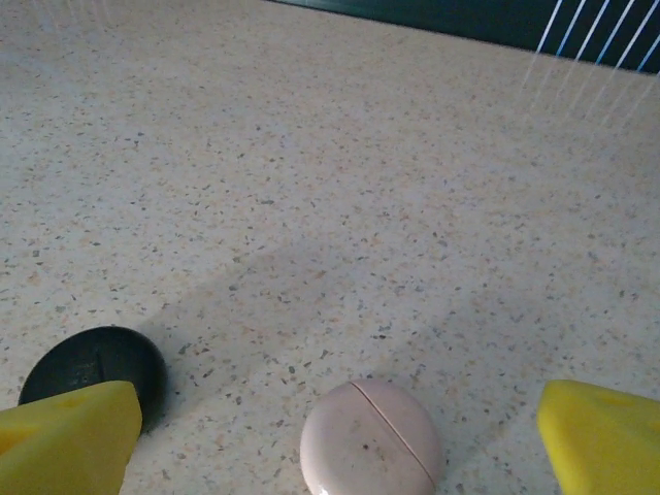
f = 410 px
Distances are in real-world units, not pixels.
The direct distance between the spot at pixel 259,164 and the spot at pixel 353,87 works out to twelve centimetres.
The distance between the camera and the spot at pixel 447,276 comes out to twenty-one centimetres.
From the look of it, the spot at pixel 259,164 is twenty-six centimetres from the camera.
